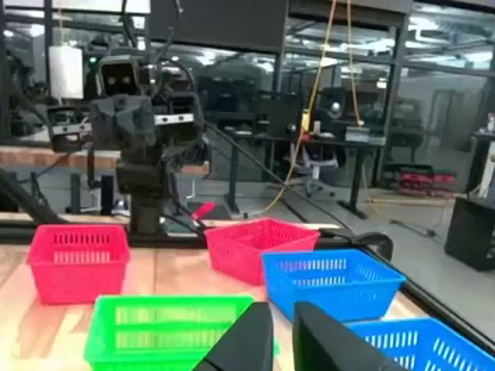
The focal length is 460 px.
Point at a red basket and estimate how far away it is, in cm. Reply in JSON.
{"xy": [73, 280], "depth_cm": 52.6}
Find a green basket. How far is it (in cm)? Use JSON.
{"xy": [154, 335], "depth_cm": 44.8}
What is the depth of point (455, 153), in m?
4.725
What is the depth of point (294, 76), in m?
4.264
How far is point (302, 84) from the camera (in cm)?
428.5
